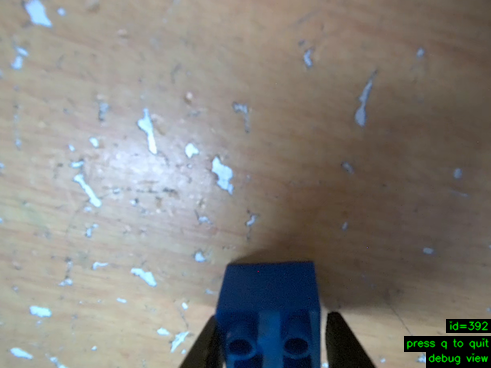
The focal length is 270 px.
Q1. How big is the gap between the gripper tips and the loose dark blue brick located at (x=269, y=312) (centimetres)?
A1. 2.1 centimetres

